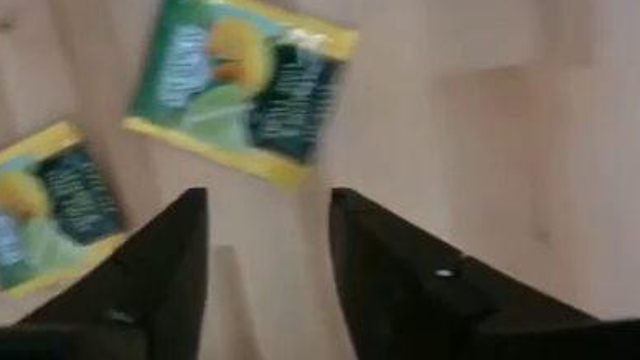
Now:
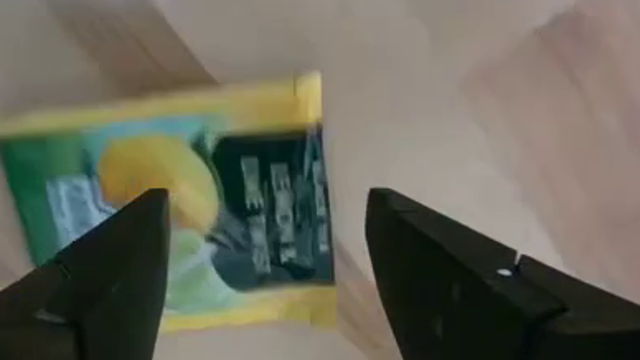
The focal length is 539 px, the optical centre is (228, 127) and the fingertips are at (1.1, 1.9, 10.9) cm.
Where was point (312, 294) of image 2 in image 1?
[289, 168]
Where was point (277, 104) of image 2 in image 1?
[322, 40]
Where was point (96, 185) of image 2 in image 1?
[207, 37]
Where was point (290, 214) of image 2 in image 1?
[304, 106]
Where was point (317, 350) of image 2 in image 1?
[282, 212]
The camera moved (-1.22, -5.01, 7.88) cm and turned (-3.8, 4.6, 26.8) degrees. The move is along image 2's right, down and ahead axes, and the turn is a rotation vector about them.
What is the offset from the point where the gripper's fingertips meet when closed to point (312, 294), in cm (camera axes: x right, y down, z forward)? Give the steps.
Same point in image 1: (289, 168)
Lens distortion: small
Corrected for the turn = (289, 168) rotated by (3.8, -4.6, -26.8) degrees = (251, 112)
Shift in y = 112 - 294 = -182 px
Pixels from centre = 112 - 127 = -15 px
Depth = (focal length * move down - pixels from centre * move ahead) / shift = (539 * (-5.01) - (-15) * 7.88) / (-182) = (-2700.39 - (-118.2)) / (-182) = -2582.19 / (-182) = 14.2 cm
Right of the camera = (x - centre x) * depth / focal length = (312 - 228) * 14.2 / 539 = 2.2 cm
Down from the camera = (y - centre y) * depth / focal length = (294 - 127) * 14.2 / 539 = 4.4 cm
Offset = (right, down, depth) - fingertips = (2.2, 4.4, 14.2) - (1.1, 1.9, 10.9) = (1.1, 2.5, 3.3) cm
Would closing now pinch that exact spot? no
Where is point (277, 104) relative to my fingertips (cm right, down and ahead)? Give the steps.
Same point in image 1: (322, 40)
Lens distortion: small
Corrected for the turn = (322, 40) rotated by (3.8, -4.6, -26.8) degrees = (223, -19)
Shift in y = -19 - 104 = -123 px
Pixels from centre = -19 - 127 = -146 px
Depth = (focal length * move down - pixels from centre * move ahead) / shift = (539 * (-5.01) - (-146) * 7.88) / (-123) = (-2700.39 - (-1150.48)) / (-123) = -1549.91 / (-123) = 12.6 cm
Right of the camera = (x - centre x) * depth / focal length = (277 - 228) * 12.6 / 539 = 1.1 cm
Down from the camera = (y - centre y) * depth / focal length = (104 - 127) * 12.6 / 539 = -0.5 cm
Offset = (right, down, depth) - fingertips = (1.1, -0.5, 12.6) - (1.1, 1.9, 10.9) = (0.0, -2.4, 1.7) cm
Would closing now pinch that exact spot? no
